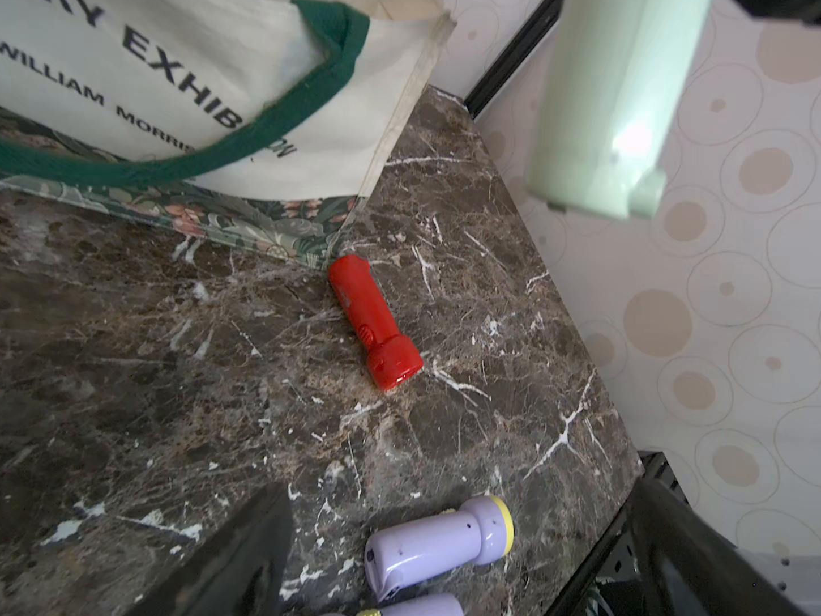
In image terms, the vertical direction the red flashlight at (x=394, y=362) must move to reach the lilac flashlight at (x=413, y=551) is down.
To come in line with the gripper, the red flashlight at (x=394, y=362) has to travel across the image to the right.
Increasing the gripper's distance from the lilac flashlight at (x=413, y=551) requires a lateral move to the right.
